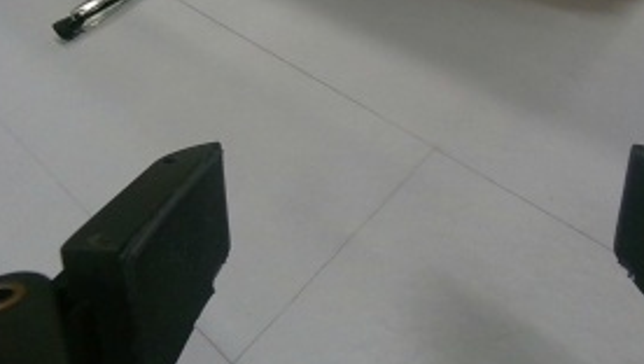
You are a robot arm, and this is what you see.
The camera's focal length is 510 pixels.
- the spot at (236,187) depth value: 18.3 cm.
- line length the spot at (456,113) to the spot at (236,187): 8.4 cm.
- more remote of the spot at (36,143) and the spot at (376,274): The spot at (36,143).
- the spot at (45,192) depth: 19.5 cm.
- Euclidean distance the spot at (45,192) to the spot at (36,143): 2.7 cm.
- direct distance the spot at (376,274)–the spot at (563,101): 9.5 cm.
